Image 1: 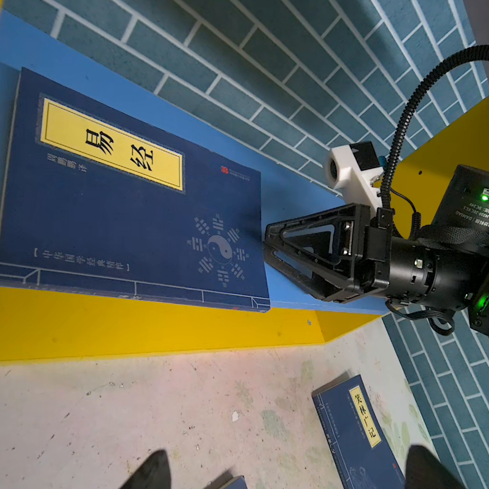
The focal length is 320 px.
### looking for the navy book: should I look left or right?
left

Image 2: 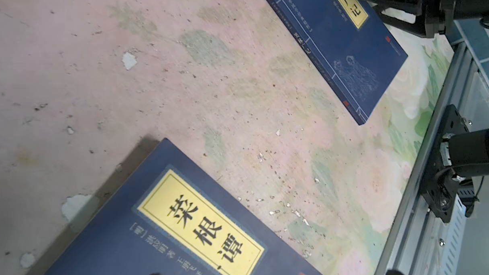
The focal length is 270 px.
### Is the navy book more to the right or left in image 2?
right

